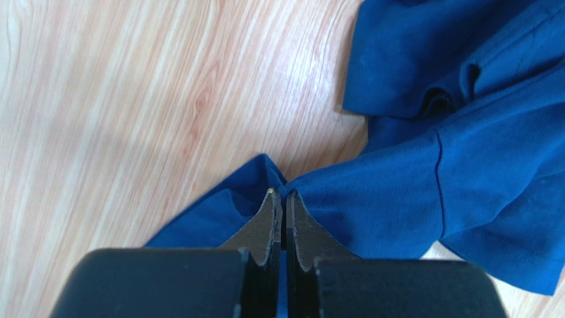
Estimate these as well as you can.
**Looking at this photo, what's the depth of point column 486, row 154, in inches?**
5.8 in.

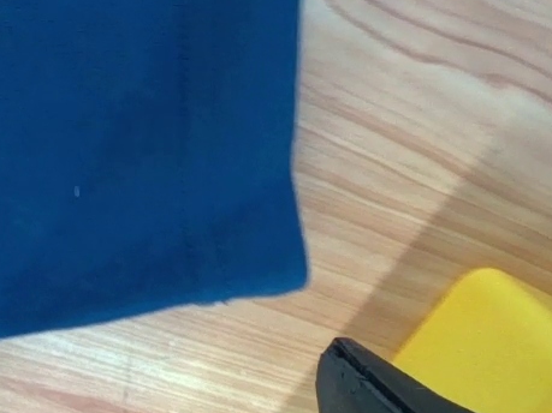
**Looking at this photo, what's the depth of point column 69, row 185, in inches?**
6.4 in.

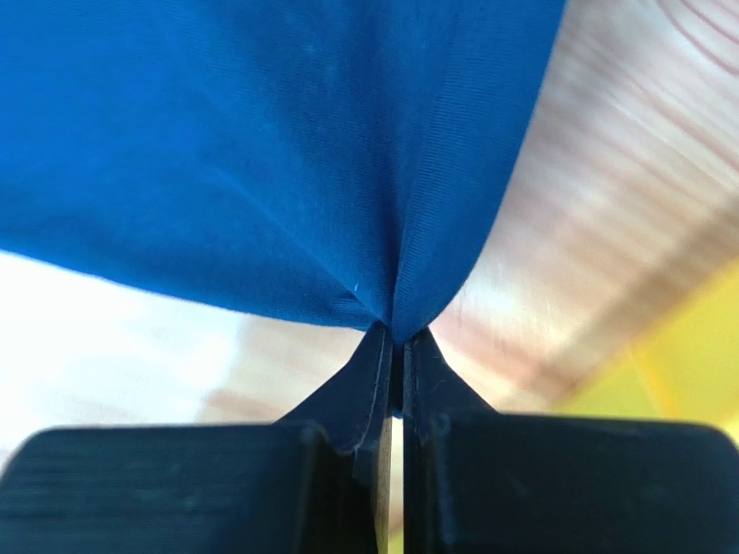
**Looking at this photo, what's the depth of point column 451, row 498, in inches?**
1.3 in.

